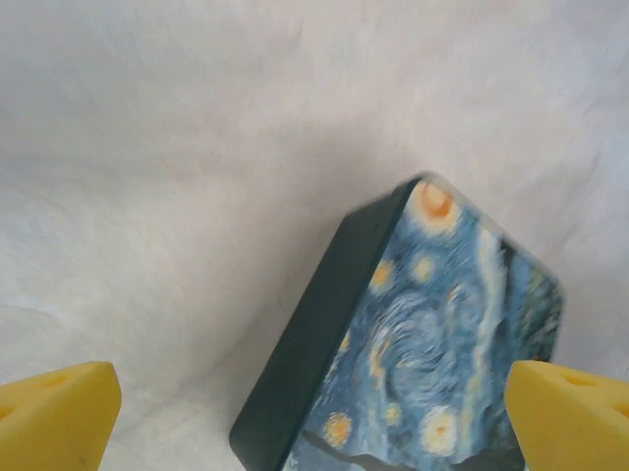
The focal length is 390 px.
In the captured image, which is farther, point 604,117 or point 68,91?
point 604,117

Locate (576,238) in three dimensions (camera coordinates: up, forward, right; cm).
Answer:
(-0.2, 36.9, 25.9)

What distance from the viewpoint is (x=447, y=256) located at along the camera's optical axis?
7.78 inches

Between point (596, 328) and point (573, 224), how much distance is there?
10.0 cm

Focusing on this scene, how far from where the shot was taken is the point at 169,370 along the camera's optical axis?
0.205m

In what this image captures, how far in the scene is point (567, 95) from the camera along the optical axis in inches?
16.02

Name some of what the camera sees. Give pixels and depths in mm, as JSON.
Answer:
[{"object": "tin", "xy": [442, 334], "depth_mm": 188}]

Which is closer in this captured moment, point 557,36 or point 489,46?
point 489,46

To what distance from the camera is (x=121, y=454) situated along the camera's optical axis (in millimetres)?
189

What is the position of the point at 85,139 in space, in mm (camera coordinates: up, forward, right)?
(53, 208, -122)

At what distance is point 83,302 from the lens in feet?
0.638

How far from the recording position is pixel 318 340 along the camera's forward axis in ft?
0.588

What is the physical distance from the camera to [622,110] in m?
0.448

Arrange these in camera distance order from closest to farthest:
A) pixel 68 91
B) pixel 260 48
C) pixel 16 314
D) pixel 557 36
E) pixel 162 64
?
pixel 16 314 < pixel 68 91 < pixel 162 64 < pixel 260 48 < pixel 557 36

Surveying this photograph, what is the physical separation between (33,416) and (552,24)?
544mm

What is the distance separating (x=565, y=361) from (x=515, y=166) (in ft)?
0.583

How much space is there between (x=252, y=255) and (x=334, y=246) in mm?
51

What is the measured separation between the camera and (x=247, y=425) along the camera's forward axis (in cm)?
19.4
